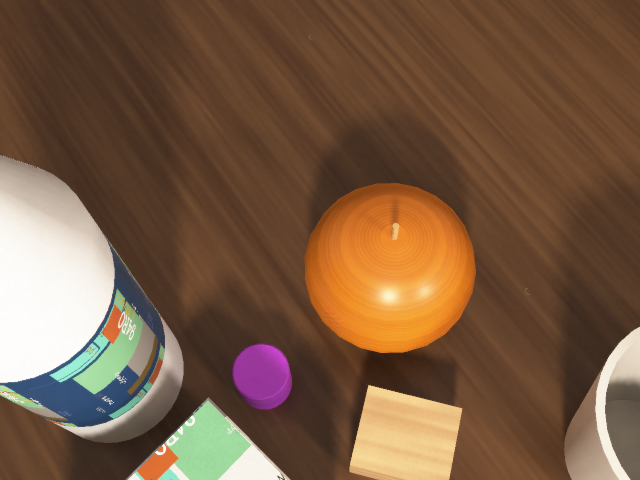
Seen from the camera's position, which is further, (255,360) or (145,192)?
(145,192)

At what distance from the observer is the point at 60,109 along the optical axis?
398 mm

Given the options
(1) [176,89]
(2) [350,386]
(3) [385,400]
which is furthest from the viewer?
(1) [176,89]

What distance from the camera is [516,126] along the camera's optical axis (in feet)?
1.27

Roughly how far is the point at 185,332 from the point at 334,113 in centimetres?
13.2

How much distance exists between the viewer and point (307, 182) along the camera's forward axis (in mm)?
379

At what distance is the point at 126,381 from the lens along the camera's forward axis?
275 millimetres

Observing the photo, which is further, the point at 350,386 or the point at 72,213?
the point at 350,386

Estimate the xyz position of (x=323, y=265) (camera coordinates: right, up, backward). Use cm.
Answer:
(0.1, -1.0, -30.4)

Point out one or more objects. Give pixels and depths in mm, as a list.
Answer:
- cylinder (262, 376): 320 mm

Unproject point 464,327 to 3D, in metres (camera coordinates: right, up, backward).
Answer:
(0.064, -0.039, -0.349)

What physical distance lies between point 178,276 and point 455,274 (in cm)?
13.2

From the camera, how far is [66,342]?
0.22 meters

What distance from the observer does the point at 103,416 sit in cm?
28.8

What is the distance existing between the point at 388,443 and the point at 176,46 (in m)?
0.23

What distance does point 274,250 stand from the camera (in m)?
0.36

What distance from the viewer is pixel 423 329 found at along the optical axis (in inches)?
11.88

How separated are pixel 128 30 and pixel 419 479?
272 mm
